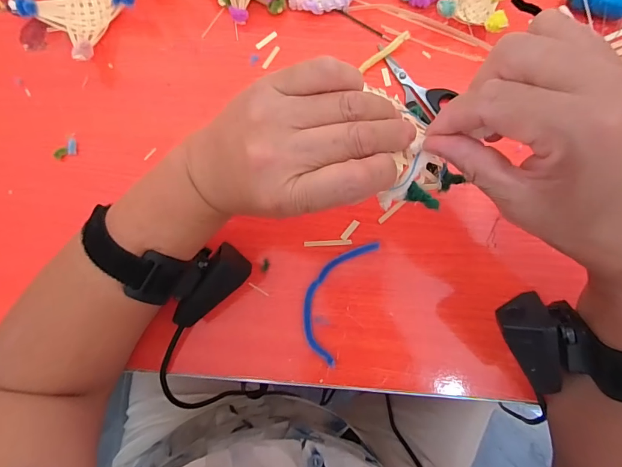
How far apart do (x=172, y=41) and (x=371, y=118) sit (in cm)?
27.6

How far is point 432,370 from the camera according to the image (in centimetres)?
31.9

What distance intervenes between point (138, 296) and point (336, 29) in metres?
0.294

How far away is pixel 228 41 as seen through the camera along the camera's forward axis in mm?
370

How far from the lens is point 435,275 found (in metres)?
0.330

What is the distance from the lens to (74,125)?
1.201 ft

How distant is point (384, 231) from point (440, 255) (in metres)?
0.052

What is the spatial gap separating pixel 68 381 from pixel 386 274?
0.245 metres

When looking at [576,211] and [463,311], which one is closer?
[576,211]

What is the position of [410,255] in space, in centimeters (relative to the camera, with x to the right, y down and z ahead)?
(8.6, 1.9, 33.3)

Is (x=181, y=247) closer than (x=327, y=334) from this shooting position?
Yes

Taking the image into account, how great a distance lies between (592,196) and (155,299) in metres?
0.251

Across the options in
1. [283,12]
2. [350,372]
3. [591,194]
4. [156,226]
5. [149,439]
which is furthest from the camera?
[149,439]

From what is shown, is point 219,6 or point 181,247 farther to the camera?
point 219,6

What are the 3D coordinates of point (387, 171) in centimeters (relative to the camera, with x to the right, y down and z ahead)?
(3.7, -3.0, 18.6)

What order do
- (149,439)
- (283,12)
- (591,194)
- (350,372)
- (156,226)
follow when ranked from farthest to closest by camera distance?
(149,439) → (283,12) → (350,372) → (156,226) → (591,194)

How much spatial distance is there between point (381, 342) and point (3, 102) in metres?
0.418

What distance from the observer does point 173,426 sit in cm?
49.9

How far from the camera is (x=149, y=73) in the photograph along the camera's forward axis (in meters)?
0.373

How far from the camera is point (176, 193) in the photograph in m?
0.235

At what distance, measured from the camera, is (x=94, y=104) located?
1.214 ft

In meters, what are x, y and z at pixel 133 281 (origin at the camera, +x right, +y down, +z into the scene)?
(-0.115, 0.031, 0.249)

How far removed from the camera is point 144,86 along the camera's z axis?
1.223 ft
